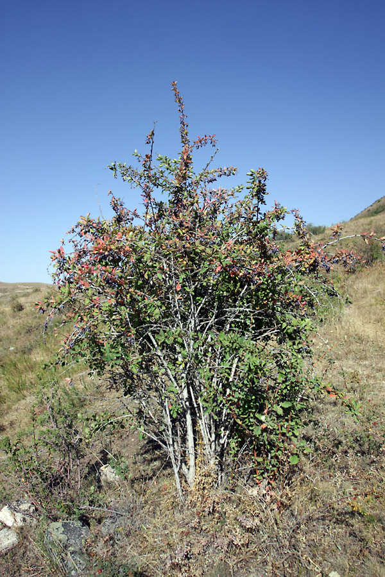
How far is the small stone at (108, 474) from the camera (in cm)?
362.9
